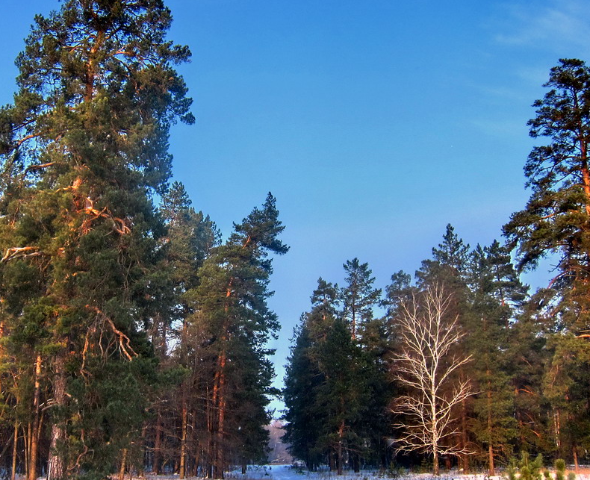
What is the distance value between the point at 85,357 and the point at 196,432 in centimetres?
1824

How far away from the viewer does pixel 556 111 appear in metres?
20.5

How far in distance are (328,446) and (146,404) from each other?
79.4 feet

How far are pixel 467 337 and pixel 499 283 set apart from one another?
14.8 metres

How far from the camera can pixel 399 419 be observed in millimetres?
37455

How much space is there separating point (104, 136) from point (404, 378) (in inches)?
1117

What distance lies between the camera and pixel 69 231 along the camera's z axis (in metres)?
15.5

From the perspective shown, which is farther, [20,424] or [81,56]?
[20,424]

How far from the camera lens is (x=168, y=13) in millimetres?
19073

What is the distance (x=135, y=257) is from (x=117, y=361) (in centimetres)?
345

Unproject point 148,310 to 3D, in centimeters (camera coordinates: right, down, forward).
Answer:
(-524, 253, 1744)

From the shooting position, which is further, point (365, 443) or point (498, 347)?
point (365, 443)

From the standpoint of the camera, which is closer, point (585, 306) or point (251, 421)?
point (585, 306)

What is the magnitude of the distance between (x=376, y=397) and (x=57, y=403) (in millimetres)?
31407

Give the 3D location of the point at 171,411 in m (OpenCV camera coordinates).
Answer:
(-8.68, 12.09, 33.96)

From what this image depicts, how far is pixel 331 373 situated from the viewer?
3858cm

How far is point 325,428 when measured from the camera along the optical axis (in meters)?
37.2

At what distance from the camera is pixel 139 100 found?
742 inches

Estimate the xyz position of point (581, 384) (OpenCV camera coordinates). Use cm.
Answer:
(1731, 873, 2869)

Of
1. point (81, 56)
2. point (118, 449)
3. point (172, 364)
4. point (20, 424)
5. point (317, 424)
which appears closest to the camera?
point (118, 449)

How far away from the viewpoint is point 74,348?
1608cm

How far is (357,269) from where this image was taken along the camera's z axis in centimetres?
4897

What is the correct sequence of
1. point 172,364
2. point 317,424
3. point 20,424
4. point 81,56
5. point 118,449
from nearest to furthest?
1. point 118,449
2. point 81,56
3. point 20,424
4. point 172,364
5. point 317,424
